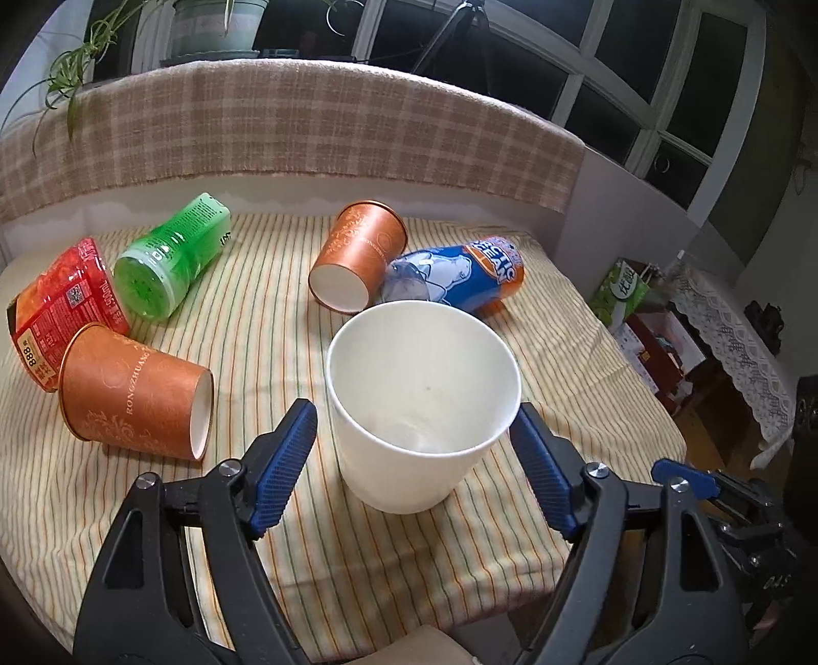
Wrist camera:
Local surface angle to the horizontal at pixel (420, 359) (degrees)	74 degrees
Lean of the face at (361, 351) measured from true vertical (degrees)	17 degrees
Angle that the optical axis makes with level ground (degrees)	44 degrees
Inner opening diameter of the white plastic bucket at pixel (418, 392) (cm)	7.1 centimeters
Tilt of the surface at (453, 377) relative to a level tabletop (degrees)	80 degrees
